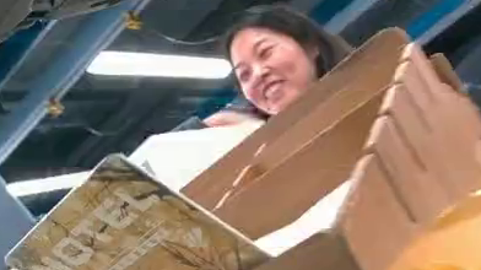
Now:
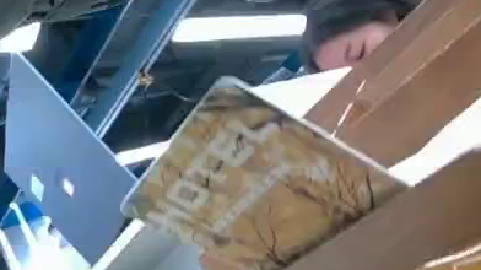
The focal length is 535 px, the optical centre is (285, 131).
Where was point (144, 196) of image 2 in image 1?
[29, 250]
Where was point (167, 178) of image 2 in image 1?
[54, 235]
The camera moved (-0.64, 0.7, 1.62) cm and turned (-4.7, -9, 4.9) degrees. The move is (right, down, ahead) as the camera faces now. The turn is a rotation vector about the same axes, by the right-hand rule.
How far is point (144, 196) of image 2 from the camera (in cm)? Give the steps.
In image 1: (29, 250)
Lens distortion: small
Corrected for the turn = (29, 250) rotated by (4.7, 9, -4.9) degrees = (137, 216)
Shift in y = 216 - 196 = 20 px
Pixels from centre = 216 - 131 = 85 px
Depth = (focal length × move down - pixels from centre × move ahead) / shift = (535 × 0.7 - 85 × 1.62) / 20 = (374.5 - 137.7) / 20 = 236.8 / 20 = 11.8 cm
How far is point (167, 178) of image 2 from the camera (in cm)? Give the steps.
In image 1: (54, 235)
Lens distortion: small
Corrected for the turn = (54, 235) rotated by (4.7, 9, -4.9) degrees = (157, 201)
Shift in y = 201 - 178 = 23 px
Pixels from centre = 201 - 131 = 70 px
Depth = (focal length × move down - pixels from centre × move ahead) / shift = (535 × 0.7 - 70 × 1.62) / 23 = (374.5 - 113.4) / 23 = 261.1 / 23 = 11.4 cm
